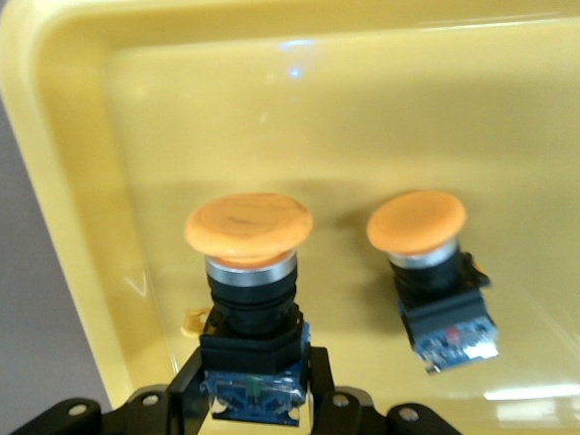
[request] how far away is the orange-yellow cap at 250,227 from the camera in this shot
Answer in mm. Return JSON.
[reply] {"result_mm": 113}
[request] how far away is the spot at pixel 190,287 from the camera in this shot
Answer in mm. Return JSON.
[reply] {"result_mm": 199}
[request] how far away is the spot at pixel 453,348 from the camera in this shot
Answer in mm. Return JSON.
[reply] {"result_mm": 173}
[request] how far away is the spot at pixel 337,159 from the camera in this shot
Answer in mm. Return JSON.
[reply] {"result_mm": 170}
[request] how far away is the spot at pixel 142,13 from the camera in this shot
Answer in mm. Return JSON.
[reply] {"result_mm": 128}
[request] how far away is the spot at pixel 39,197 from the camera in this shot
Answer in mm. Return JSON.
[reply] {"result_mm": 147}
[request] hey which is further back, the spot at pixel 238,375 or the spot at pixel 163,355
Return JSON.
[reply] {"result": "spot at pixel 163,355"}
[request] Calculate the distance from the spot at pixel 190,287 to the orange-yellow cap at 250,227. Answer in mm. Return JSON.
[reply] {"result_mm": 100}
